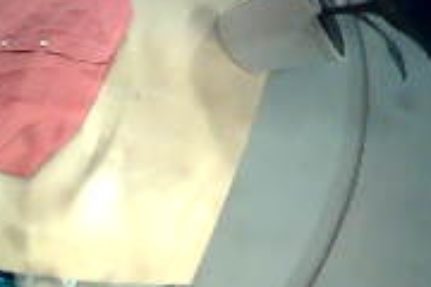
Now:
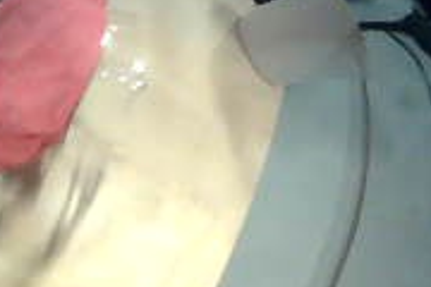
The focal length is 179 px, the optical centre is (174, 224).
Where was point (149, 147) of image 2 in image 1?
[146, 139]
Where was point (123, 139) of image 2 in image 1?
[127, 136]
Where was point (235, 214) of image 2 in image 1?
[220, 185]
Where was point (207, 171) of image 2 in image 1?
[192, 152]
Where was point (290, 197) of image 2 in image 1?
[289, 171]
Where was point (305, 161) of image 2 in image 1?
[303, 137]
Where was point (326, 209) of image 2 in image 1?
[322, 183]
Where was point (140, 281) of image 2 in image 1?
[145, 234]
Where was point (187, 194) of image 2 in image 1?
[177, 171]
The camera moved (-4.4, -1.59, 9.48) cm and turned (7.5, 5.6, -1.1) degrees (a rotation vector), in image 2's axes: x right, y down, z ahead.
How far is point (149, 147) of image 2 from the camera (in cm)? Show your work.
In image 1: (146, 139)
Lens distortion: too large to triangulate
Estimated depth ≈ 20.2 cm
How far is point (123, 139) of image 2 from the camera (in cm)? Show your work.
In image 1: (127, 136)
Lens distortion: too large to triangulate
Estimated depth ≈ 18.4 cm
